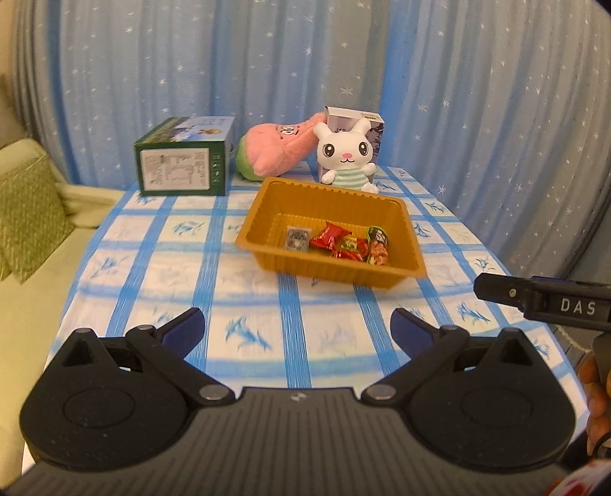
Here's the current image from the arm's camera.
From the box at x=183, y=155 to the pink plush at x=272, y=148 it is 199 millimetres.
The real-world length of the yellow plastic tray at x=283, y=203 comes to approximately 274 millimetres.
